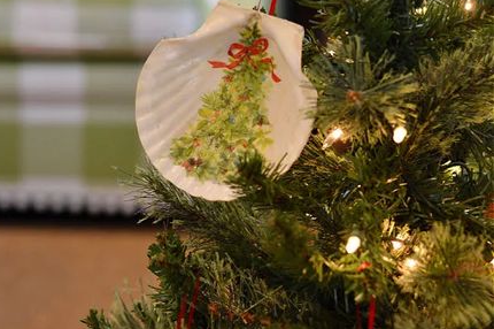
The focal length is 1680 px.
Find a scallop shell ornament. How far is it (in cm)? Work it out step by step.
Position in the image: (224, 100)
Edge pixels: (157, 169), (295, 24)
Size in pixels = √((295 - 157)² + (169 - 24)²) = 200 px
Physical size ≈ 13.5 cm
Depth = focal length × physical size / size in pixels = 1680 × 13.5 / 200 = 113.4 cm
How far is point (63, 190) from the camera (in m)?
2.56
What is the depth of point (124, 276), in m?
2.28
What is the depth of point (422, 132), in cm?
110.9
